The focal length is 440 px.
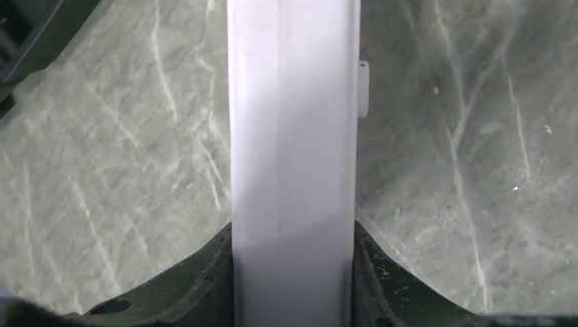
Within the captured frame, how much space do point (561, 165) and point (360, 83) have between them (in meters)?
0.131

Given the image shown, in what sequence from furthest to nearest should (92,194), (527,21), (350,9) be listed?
(92,194)
(527,21)
(350,9)

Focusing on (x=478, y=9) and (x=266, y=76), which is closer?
(x=266, y=76)

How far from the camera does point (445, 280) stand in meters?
0.219

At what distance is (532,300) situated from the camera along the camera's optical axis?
20.5 centimetres

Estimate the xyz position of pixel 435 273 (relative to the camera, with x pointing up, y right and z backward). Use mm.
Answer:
(-57, 76, -220)

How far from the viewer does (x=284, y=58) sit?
9.5 centimetres

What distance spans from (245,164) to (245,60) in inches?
0.89

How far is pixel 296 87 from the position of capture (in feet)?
0.313

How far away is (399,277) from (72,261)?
0.937ft

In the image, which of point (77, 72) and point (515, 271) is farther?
point (77, 72)

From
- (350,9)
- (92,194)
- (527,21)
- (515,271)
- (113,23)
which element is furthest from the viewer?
(92,194)

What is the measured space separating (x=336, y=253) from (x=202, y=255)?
33mm

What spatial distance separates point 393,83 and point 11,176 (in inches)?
10.32

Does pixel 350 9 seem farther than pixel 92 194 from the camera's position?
No

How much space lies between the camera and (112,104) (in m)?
0.257

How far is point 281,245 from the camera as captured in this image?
0.335 feet

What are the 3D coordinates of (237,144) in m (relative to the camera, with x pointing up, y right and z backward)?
(0.004, -0.011, -0.099)

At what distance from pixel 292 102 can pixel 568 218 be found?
0.524 ft

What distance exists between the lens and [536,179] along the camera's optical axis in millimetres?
187

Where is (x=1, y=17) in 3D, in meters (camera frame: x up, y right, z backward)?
(0.075, -0.148, -0.238)

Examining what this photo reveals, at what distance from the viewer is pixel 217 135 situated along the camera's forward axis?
0.238m

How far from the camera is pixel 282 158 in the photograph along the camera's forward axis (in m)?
0.098
